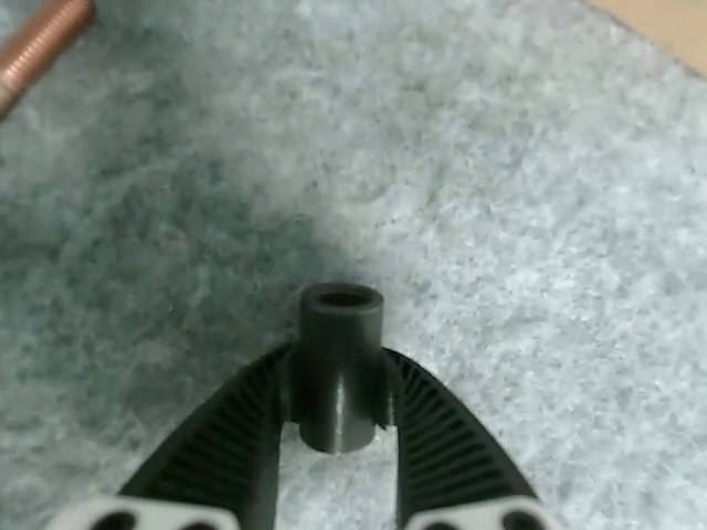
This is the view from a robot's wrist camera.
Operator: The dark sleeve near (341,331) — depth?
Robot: 0.102 metres
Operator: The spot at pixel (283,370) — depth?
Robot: 0.107 metres
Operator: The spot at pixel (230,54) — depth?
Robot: 0.130 metres
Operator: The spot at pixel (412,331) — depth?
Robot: 0.133 metres
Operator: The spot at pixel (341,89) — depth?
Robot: 0.136 metres
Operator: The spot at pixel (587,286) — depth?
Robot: 0.145 metres
